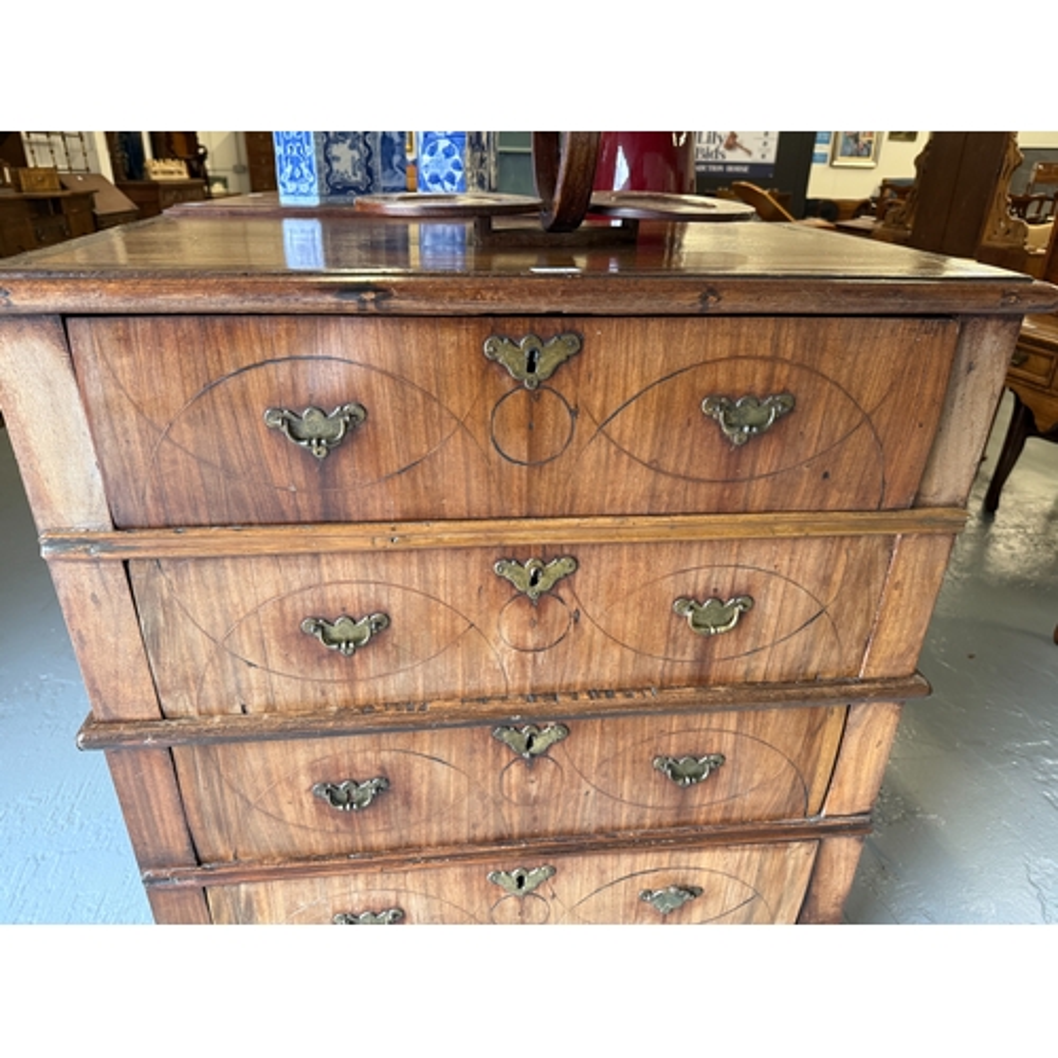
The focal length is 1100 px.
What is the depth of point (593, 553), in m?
0.979
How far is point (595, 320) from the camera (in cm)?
88.8
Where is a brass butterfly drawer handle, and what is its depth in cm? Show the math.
Position in the image: (316, 426)
Opposite edges: (265, 424), (362, 422)
Size in pixels = √((362 - 265)² + (424 - 422)²) = 97 px
Real size ≈ 8.0 cm
Depth = focal length · real size / size in pixels = 1100 · 8.0 / 97 = 90.7 cm
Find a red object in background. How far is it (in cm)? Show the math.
Position in the image: (646, 161)
Opposite edges: (597, 163), (692, 163)
Size in pixels = 692 - 597 = 95 px
Real size ≈ 12.6 cm
Depth = focal length · real size / size in pixels = 1100 · 12.6 / 95 = 145.9 cm
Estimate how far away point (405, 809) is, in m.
1.092
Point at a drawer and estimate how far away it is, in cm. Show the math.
Position in the image: (502, 413)
Opposite edges: (89, 420), (940, 407)
Size in pixels = √((940 - 89)² + (420 - 407)²) = 851 px
Real size ≈ 71.0 cm
Depth = focal length · real size / size in pixels = 1100 · 71.0 / 851 = 91.8 cm
